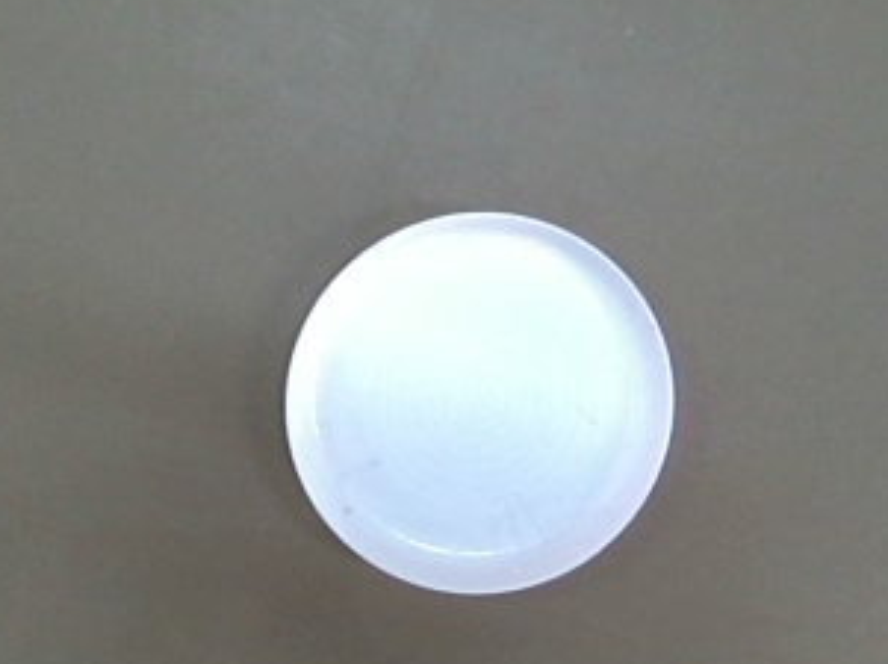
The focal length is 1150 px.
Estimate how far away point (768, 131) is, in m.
0.54
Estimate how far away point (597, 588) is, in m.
0.58
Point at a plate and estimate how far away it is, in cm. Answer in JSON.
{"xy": [482, 379], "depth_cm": 55.7}
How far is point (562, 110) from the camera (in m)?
0.54
